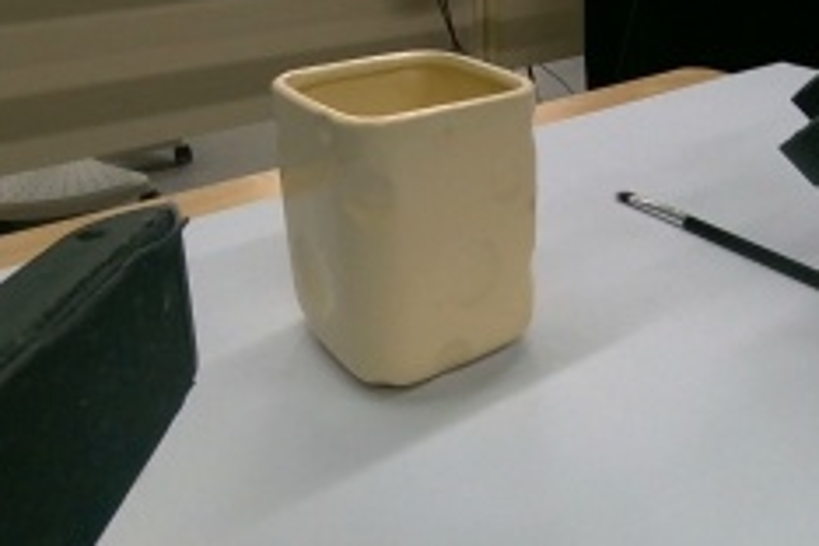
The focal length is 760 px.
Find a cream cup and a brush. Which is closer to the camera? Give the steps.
Cream cup: at (407, 215), depth: about 25.2 cm
Brush: at (743, 246), depth: about 38.0 cm
Comparison: 25.2 < 38.0
Closer to the camera: cream cup
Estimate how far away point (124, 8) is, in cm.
135.8
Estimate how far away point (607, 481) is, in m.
0.24
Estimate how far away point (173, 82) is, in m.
1.45
